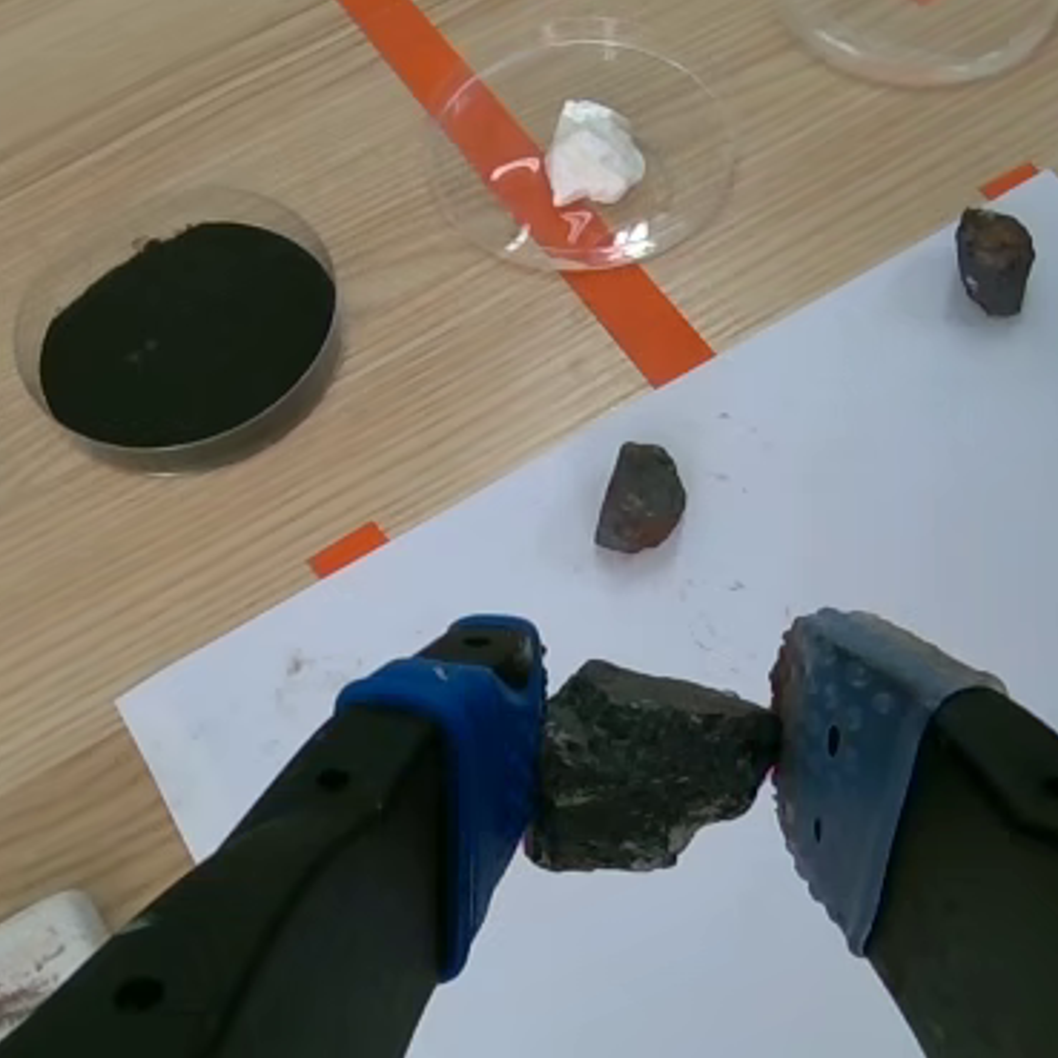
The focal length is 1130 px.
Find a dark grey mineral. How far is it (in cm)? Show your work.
Pixel: (649, 755)
Edge pixels: (543, 758), (751, 800)
Apparent size = √((751 − 543)² + (800 − 758)²) = 212 px
Real size ≈ 2.7 cm
Distance from the camera = focal length × real size / apparent size = 1130 × 2.7 / 212 = 14.4 cm
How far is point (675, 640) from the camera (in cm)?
27.8
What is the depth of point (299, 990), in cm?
8.6
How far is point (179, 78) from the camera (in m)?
0.361
